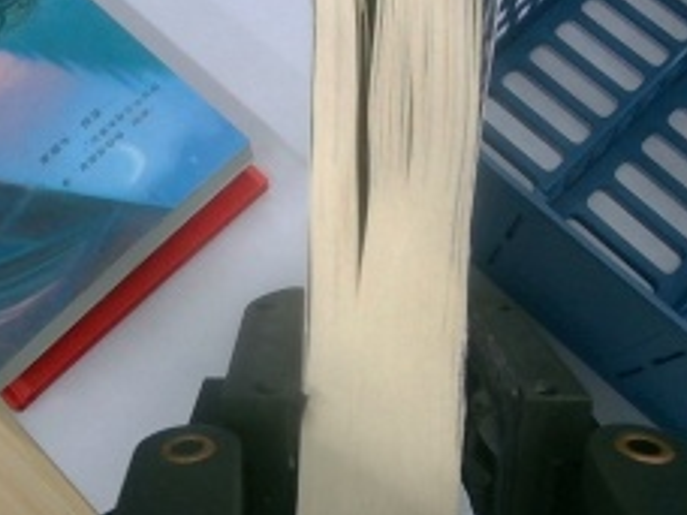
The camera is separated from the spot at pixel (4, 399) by 31.1 centimetres.
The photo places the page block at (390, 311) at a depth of 8.1 centimetres.
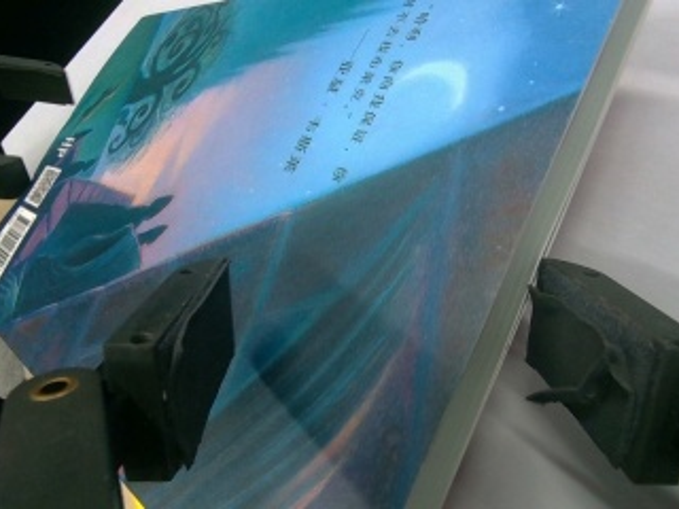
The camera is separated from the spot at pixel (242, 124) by 16.9 centimetres.
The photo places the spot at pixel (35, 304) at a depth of 17.5 centimetres.
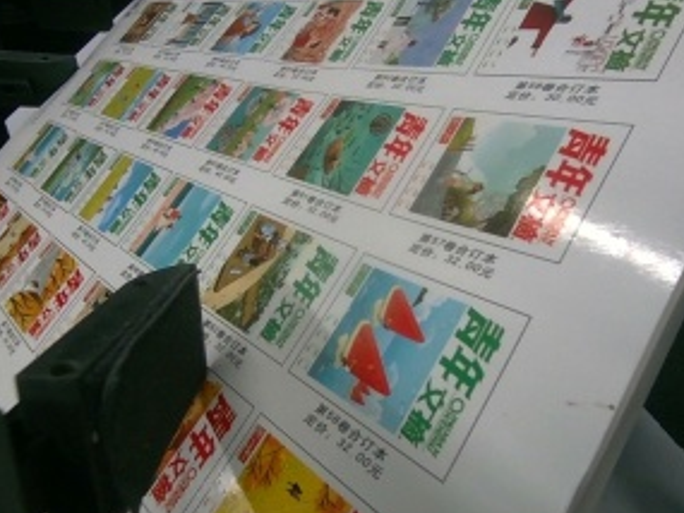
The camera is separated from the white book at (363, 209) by 9.2 centimetres.
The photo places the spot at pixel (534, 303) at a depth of 6.8 centimetres.
